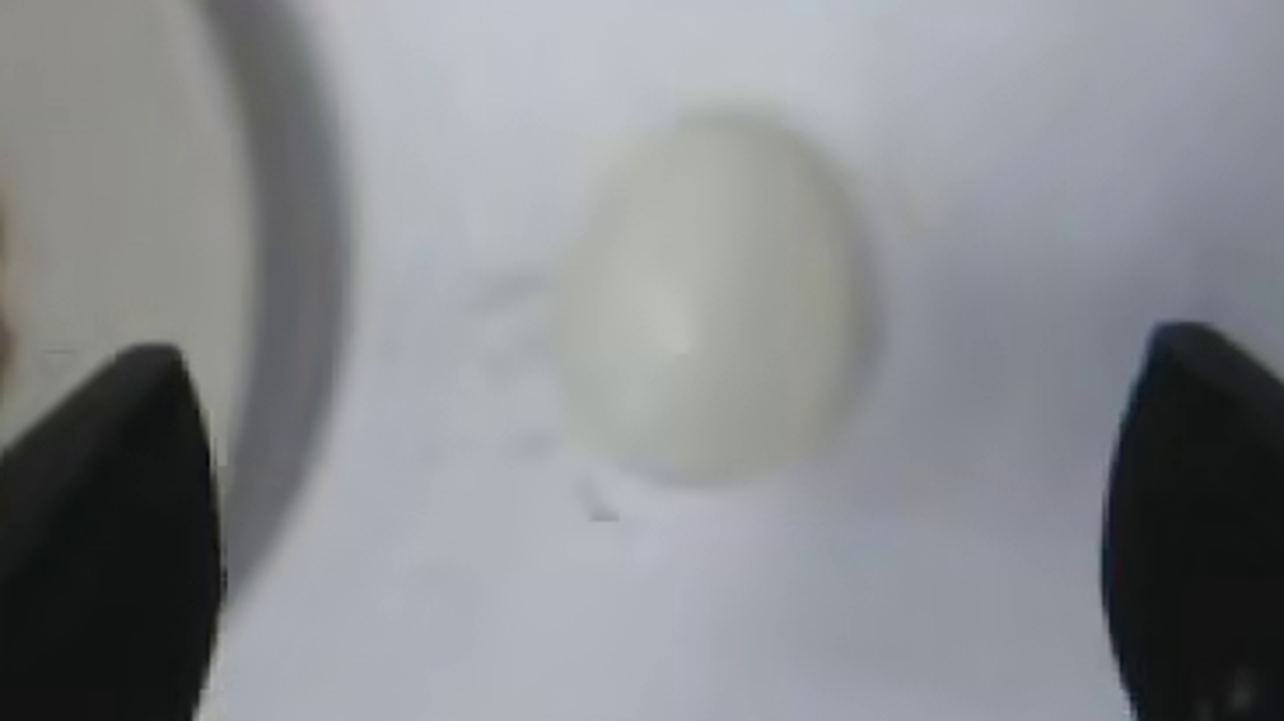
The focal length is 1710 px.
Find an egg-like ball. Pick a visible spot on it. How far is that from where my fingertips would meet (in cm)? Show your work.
Where the fingertips would meet: pixel (666, 482), depth ≈ 12.1 cm
Egg-like ball: pixel (718, 295), depth ≈ 30.6 cm
Ahead = object depth − fingertip depth = 30.6 − 12.1 = 18.5 cm
Right of the fingertips ≈ 0.8 cm
Down from the fingertips ≈ 0.6 cm
Total distance = √(ahead² + right² + down²) = √(18.5² + 0.8² + 0.6²) = 18.5 cm
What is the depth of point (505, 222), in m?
0.311
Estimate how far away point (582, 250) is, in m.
0.305
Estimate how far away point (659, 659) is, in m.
0.324
